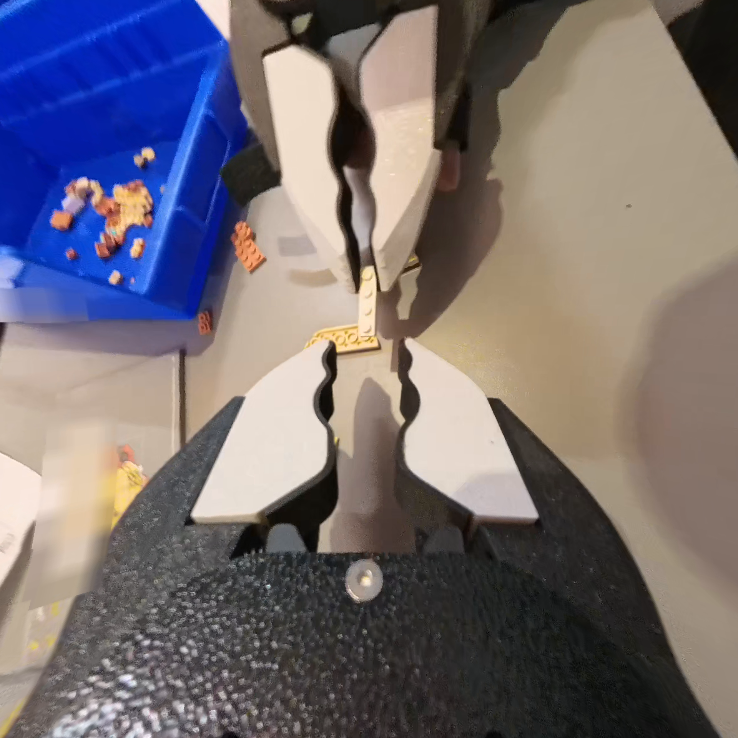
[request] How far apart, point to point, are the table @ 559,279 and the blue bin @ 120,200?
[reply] 14.8 inches
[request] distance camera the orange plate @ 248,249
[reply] 9.1 inches
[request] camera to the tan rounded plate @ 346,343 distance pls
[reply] 7.3 inches
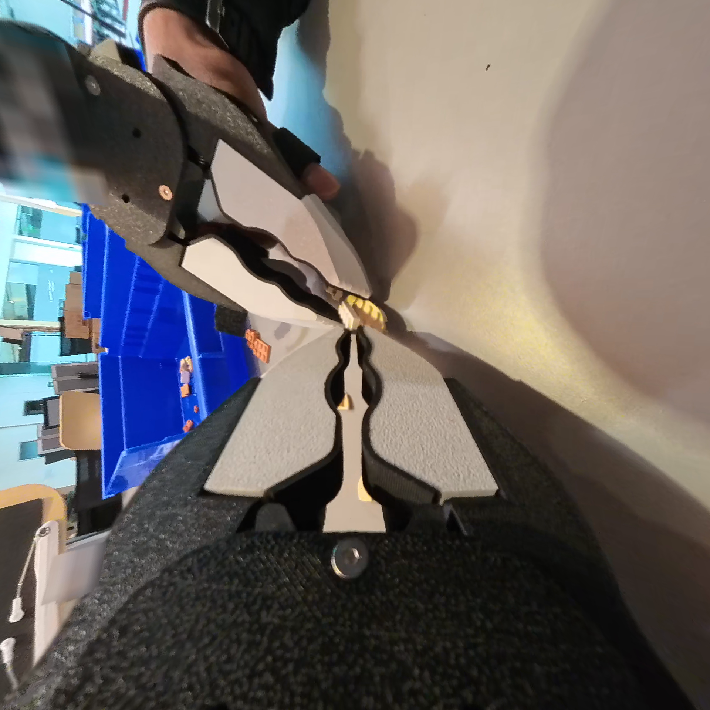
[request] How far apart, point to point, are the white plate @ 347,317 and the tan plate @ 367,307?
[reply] 0.6 inches
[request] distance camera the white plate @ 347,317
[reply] 5.8 inches
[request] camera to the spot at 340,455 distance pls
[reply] 2.9 inches
